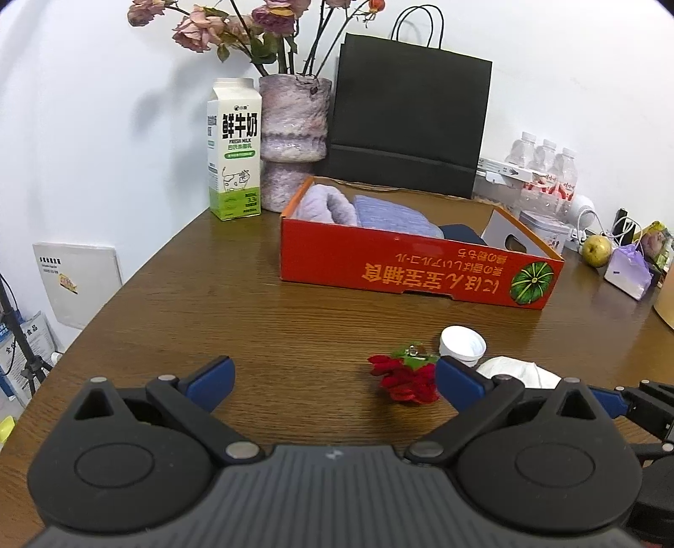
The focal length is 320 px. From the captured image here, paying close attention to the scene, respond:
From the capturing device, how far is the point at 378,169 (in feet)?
1.615

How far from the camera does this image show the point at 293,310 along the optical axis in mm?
294

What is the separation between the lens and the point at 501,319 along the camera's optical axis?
0.309 metres

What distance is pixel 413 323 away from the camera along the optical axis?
0.292 metres

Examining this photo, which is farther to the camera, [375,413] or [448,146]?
[448,146]

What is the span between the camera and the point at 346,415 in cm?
19.6

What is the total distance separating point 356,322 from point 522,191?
0.510 metres

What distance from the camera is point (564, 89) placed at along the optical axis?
0.469m

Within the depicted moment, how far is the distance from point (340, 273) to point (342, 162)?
0.250 m

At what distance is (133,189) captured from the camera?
0.619 m

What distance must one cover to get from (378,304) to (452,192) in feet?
0.988

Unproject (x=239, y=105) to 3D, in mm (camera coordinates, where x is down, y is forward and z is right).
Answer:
(-264, 406, -145)

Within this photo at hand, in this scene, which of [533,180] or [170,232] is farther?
[170,232]

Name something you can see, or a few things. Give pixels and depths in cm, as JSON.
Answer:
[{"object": "cap", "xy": [462, 346], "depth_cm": 24.2}, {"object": "black paper bag", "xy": [409, 122], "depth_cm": 45.5}, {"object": "flower", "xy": [407, 375], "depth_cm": 19.6}, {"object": "milk carton", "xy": [234, 152], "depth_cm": 43.8}]

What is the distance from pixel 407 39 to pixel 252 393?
63.7 centimetres

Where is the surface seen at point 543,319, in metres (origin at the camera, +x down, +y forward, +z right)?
(0.046, 0.317, 0.250)

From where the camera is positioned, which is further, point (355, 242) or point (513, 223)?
point (513, 223)

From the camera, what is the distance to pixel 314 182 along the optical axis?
1.617 ft
